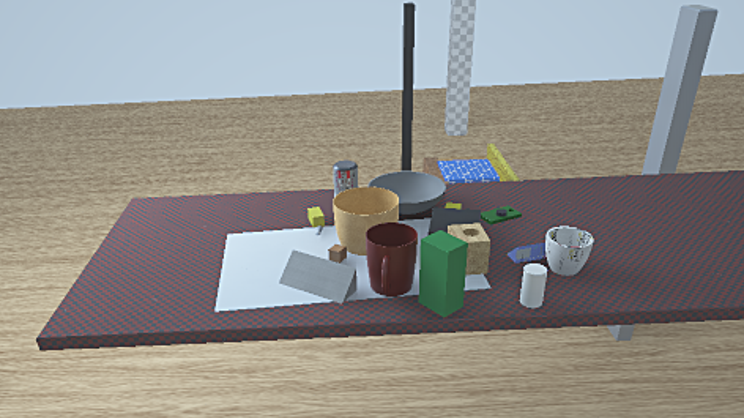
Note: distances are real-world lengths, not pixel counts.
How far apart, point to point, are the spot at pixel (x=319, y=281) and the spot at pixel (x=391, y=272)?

14 centimetres.

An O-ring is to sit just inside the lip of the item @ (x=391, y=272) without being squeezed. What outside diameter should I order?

9 centimetres.

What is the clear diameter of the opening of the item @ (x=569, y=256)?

7 centimetres.

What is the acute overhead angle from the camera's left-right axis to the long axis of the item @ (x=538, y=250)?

16°.

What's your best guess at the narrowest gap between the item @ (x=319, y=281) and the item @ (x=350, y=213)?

10 centimetres.

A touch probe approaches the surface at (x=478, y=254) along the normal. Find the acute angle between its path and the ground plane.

0°.

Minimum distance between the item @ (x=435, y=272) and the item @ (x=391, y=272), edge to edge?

3 centimetres.

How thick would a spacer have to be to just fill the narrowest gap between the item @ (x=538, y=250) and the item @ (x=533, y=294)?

11 centimetres.

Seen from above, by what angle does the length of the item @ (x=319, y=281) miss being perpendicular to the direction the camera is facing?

29°.

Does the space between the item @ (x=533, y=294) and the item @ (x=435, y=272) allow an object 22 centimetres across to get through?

No.

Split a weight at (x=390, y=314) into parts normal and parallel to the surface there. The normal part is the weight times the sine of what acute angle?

89°.

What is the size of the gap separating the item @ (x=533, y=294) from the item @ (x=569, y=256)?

8 centimetres.

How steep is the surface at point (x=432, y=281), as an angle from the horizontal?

90°.

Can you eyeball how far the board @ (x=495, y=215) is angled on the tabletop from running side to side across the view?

26°.

